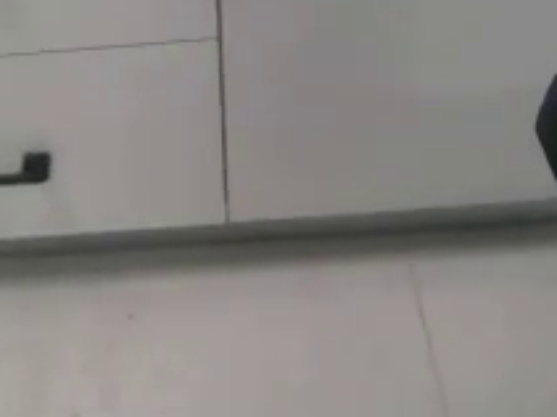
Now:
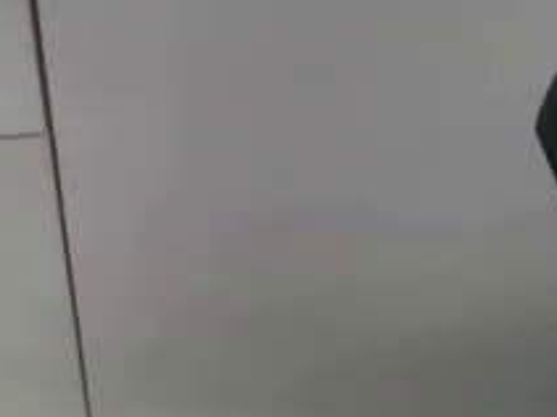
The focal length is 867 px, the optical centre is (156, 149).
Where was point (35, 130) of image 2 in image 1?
out of view
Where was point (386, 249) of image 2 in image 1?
out of view
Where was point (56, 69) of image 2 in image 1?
out of view
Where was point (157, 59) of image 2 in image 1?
out of view
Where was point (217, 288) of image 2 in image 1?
out of view
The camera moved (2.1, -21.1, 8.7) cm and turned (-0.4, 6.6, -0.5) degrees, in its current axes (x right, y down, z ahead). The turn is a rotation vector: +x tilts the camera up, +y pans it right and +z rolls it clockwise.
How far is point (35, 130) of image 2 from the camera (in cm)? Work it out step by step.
Same point in image 1: out of view, so can't triangulate
Depth ≈ 31.5 cm
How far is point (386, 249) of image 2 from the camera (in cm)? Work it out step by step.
Same point in image 1: out of view, so can't triangulate
Depth ≈ 41.2 cm
